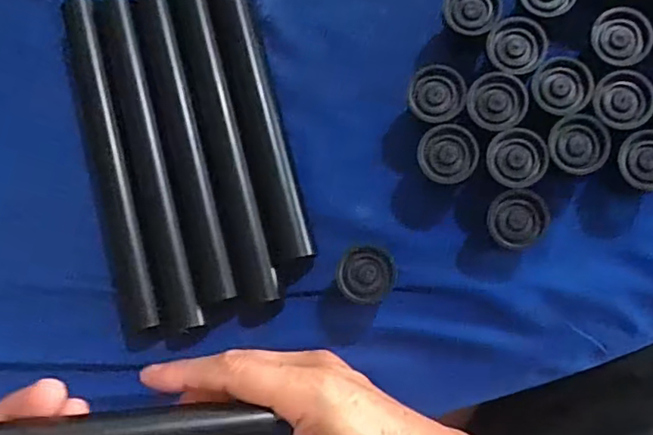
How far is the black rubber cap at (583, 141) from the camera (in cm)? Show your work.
Edges: (547, 145), (611, 145)
True span ≈ 3.8 cm
Span in the image = 611 − 547 = 64 px
Focal length ≈ 550 px
Distance from the camera = focal length × true span / span in the image = 550 × 3.8 / 64 = 32.7 cm
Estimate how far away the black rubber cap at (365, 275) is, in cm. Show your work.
Edges: (336, 274), (395, 274)
True span ≈ 3.6 cm
Span in the image = 395 − 336 = 59 px
Distance from the camera = focal length × true span / span in the image = 550 × 3.6 / 59 = 33.6 cm
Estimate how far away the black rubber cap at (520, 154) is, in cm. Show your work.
Edges: (485, 158), (549, 158)
True span ≈ 3.8 cm
Span in the image = 549 − 485 = 64 px
Distance from the camera = focal length × true span / span in the image = 550 × 3.8 / 64 = 32.7 cm
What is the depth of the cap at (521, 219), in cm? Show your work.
Edges: (486, 219), (549, 219)
True span ≈ 3.8 cm
Span in the image = 549 − 486 = 63 px
Distance from the camera = focal length × true span / span in the image = 550 × 3.8 / 63 = 33.2 cm
